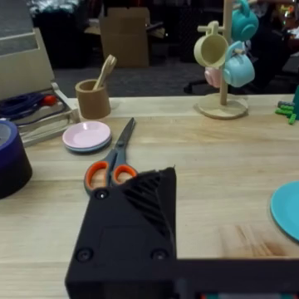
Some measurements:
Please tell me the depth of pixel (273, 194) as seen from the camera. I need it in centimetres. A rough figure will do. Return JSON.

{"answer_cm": 39}

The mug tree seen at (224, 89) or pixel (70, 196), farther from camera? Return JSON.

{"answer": "mug tree seen at (224, 89)"}

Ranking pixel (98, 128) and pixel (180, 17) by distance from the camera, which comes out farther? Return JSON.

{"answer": "pixel (180, 17)"}

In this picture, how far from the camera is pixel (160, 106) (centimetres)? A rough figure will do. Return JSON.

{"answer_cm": 63}

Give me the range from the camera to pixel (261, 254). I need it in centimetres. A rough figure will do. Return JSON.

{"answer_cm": 33}

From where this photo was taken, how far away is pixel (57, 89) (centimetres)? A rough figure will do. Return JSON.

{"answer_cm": 63}

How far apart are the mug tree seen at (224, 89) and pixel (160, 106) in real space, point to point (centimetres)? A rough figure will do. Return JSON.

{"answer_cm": 14}

